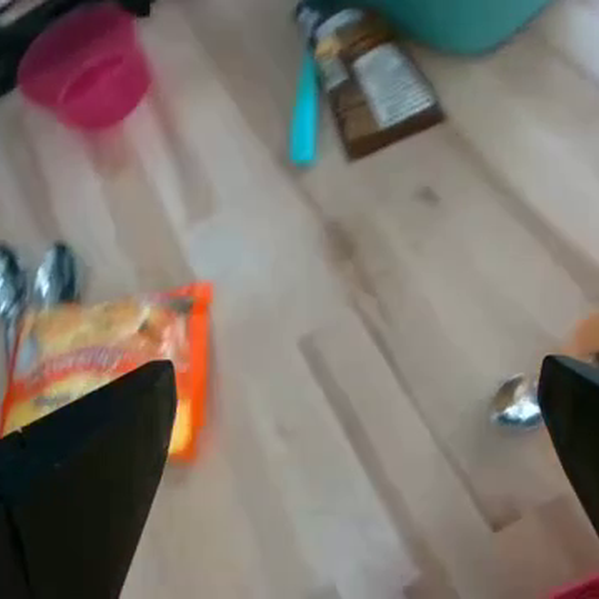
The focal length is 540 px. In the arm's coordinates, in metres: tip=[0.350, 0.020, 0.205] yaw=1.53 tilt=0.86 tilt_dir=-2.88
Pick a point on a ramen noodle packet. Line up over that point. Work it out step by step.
Ramen noodle packet: at (84, 343)
Spot straight below the gripper: (466, 491)
Offset right in the picture ≈ -0.229 m
Offset up in the picture ≈ 0.092 m
Picture right, in the arm's axes = (cos(yaw), sin(yaw)) = (cos(1.53), sin(1.53)) = (0.041, 0.999)
Picture up, in the arm's axes = (-sin(yaw), cos(yaw)) = (-0.999, 0.041)
Move = offset right × picture right + offset up × picture up = -0.229 × (0.041, 0.999) + 0.092 × (-0.999, 0.041) = (-0.101, -0.225) m
Goal = tip + move = (0.350, 0.020) + (-0.101, -0.225) = (0.249, -0.205) m
Distance to move = √((-0.101)² + (-0.225)²) = 0.247 m
Already lined up (within 0.02 m)? 0.247 ≥ 0.02, so no
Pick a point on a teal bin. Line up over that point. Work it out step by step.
Teal bin: at (461, 25)
Spot straight below the gripper: (466, 491)
Offset right in the picture ≈ 0.033 m
Offset up in the picture ≈ 0.311 m
Picture right, in the arm's axes = (cos(yaw), sin(yaw)) = (cos(1.53), sin(1.53)) = (0.041, 0.999)
Picture up, in the arm's axes = (-sin(yaw), cos(yaw)) = (-0.999, 0.041)
Move = offset right × picture right + offset up × picture up = 0.033 × (0.041, 0.999) + 0.311 × (-0.999, 0.041) = (-0.309, 0.046) m
Goal = tip + move = (0.350, 0.020) + (-0.309, 0.046) = (0.041, 0.066) m
Distance to move = √((-0.309)² + 0.046²) = 0.312 m
Already lined up (within 0.02 m)? 0.312 ≥ 0.02, so no
